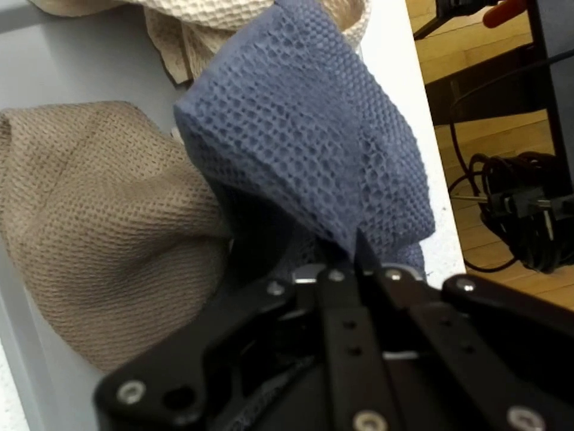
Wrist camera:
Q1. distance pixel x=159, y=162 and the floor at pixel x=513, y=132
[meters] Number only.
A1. 1.118

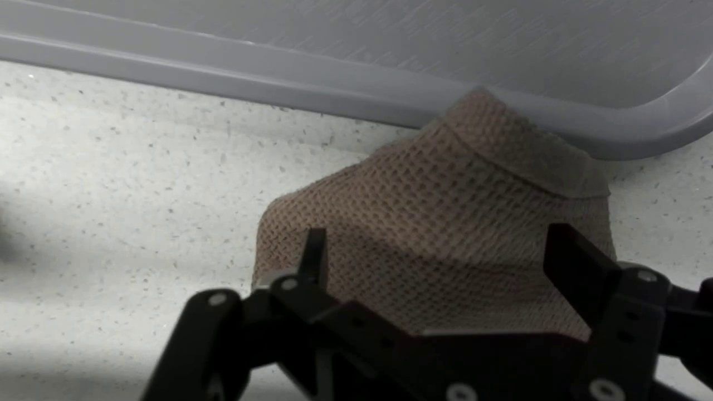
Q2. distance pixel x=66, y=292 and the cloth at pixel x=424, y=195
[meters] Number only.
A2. 0.237

